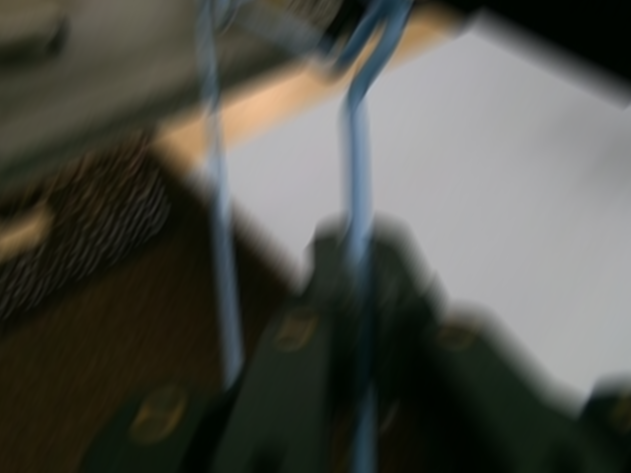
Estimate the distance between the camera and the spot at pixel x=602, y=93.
24.2 inches
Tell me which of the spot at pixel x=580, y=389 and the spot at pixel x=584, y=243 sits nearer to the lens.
The spot at pixel x=580, y=389
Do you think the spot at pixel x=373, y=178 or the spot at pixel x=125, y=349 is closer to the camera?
The spot at pixel x=125, y=349
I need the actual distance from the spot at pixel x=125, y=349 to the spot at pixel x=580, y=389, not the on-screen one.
14.7 inches
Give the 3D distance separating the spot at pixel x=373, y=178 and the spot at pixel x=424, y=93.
7.3 inches
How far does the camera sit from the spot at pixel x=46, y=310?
13.9 inches
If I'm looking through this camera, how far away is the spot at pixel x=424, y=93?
22.9 inches
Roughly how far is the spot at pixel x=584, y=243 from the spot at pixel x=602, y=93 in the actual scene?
11.9 inches
